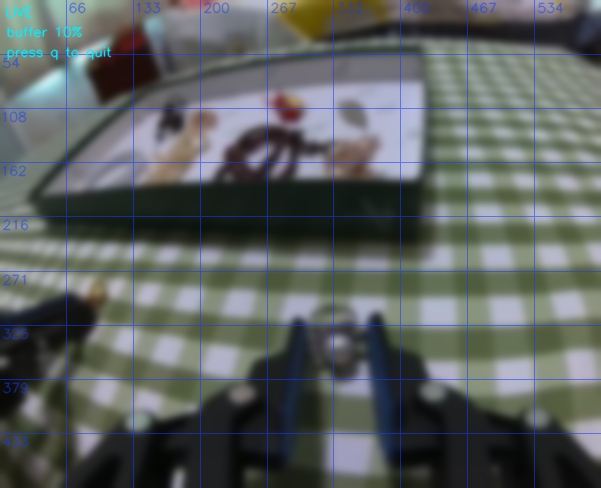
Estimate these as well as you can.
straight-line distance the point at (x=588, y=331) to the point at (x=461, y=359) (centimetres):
5.8
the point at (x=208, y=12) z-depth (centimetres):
83.8
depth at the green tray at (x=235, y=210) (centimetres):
17.3
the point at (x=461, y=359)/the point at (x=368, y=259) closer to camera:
point at (x=461, y=359)
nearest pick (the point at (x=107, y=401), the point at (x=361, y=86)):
point at (x=107, y=401)
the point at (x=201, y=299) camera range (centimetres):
16.1
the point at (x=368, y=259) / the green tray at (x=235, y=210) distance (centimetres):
7.1
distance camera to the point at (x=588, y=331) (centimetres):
9.9
